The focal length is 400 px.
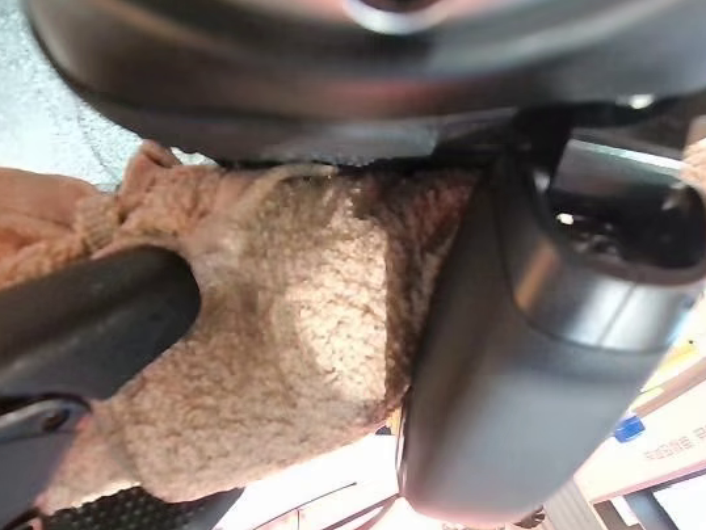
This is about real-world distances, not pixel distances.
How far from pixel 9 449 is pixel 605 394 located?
0.307ft

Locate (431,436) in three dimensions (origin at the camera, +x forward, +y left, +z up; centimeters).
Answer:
(7.8, -1.6, -3.5)

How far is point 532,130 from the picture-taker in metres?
0.061

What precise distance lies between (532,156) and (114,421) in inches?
4.20

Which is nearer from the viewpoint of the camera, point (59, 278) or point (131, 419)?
point (59, 278)

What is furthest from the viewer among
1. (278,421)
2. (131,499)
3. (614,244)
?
(131,499)

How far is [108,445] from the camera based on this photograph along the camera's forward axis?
9.8 cm

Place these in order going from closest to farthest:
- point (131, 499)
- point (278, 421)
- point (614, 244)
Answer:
point (614, 244)
point (278, 421)
point (131, 499)

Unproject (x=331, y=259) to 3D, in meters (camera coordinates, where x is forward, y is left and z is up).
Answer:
(0.072, 0.004, 0.001)

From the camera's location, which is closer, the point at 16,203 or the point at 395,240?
the point at 395,240

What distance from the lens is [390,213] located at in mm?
73

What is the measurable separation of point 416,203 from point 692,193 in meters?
0.043

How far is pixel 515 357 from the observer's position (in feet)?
0.198

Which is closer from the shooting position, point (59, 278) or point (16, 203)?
point (59, 278)

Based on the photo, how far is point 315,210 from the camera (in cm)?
7.3

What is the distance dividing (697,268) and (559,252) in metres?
0.019

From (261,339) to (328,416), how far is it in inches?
0.82

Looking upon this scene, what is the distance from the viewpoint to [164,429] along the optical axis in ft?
0.315

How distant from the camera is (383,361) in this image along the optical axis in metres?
0.077

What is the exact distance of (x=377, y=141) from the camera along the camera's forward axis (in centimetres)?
6.1

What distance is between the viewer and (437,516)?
0.090 m

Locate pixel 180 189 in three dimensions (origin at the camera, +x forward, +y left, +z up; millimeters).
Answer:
(82, 34, 15)

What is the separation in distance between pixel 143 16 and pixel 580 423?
85mm
